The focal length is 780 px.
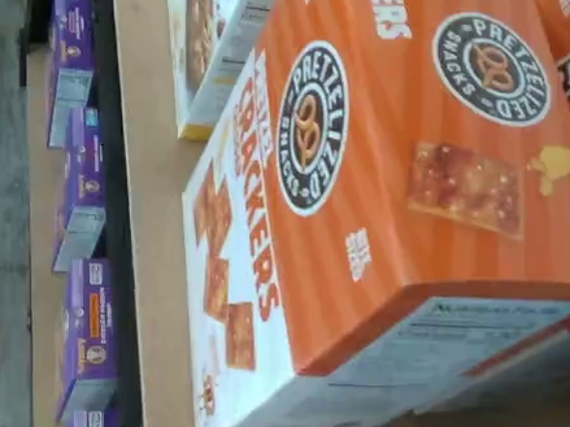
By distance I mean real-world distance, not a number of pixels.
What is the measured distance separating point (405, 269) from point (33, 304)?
0.934 meters

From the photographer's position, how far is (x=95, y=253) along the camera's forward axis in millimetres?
1040

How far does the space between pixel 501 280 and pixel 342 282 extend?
1.85 inches

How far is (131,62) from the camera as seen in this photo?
461 mm

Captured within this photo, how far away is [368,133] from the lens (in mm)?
217

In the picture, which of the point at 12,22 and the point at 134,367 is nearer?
the point at 134,367

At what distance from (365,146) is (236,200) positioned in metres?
0.114

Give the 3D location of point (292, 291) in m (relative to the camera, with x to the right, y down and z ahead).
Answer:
(0.003, 0.026, 0.262)

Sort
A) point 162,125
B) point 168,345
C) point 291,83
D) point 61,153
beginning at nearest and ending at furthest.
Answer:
point 291,83 → point 168,345 → point 162,125 → point 61,153

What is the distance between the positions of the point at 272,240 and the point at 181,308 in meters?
0.133

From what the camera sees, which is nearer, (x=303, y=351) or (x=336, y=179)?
(x=336, y=179)

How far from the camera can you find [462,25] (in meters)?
0.241

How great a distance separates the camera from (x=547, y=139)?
230 mm

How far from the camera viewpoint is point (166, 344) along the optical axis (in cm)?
38.8

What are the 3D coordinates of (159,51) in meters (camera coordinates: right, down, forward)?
(-0.076, -0.097, 0.471)

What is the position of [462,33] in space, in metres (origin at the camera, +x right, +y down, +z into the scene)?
(0.054, -0.055, 0.239)

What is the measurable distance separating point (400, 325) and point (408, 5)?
9.6cm

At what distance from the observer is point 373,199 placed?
211mm

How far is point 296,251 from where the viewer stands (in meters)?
0.259

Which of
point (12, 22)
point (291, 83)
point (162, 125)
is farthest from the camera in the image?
point (12, 22)

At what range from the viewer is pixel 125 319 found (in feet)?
1.379

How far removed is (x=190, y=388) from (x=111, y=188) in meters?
0.147

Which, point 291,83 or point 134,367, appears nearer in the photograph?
point 291,83
